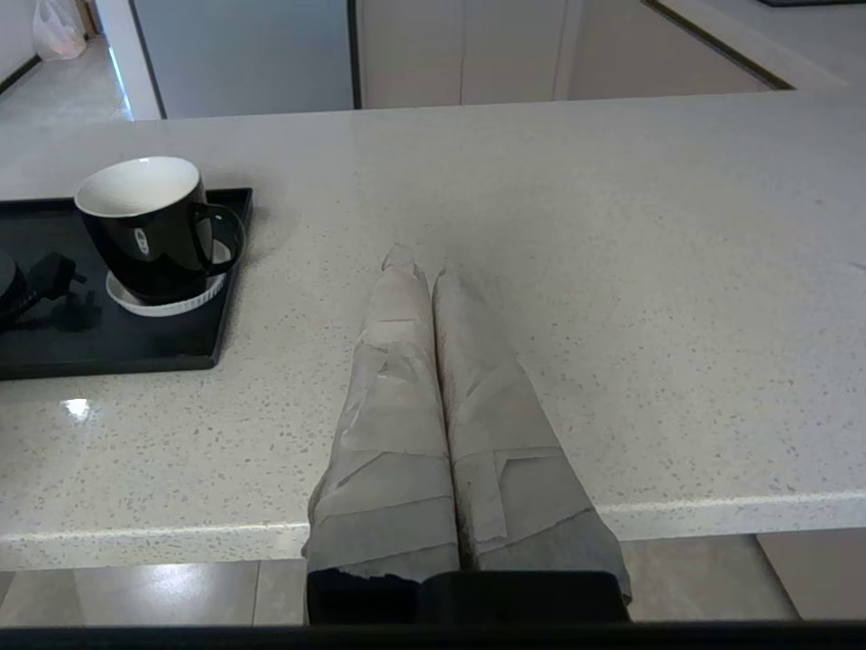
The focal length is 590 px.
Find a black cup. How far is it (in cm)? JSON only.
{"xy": [150, 227], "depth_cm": 40.2}
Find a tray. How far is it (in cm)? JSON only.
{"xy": [130, 344], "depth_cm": 42.2}
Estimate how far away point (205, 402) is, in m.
0.384
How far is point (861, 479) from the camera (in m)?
0.333
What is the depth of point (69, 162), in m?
0.618
